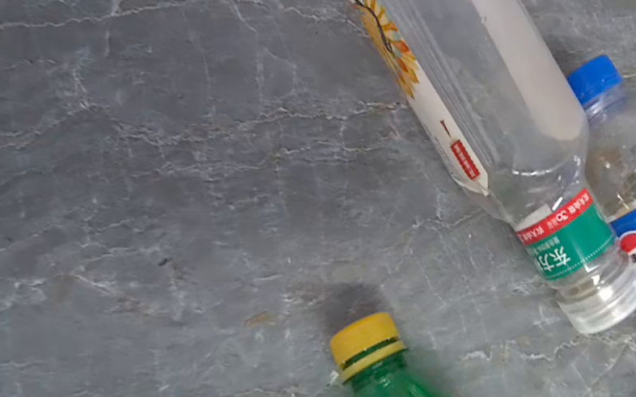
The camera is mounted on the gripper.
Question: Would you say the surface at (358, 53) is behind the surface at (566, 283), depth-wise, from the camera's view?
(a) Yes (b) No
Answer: a

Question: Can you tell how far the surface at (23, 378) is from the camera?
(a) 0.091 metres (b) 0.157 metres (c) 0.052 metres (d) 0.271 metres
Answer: d

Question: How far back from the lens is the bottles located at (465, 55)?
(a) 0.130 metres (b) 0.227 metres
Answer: b

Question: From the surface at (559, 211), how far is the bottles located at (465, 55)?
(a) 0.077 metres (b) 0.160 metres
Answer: a

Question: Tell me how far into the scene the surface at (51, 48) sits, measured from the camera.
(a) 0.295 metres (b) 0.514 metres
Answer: a

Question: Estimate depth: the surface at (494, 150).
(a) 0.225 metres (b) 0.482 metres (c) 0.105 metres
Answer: a

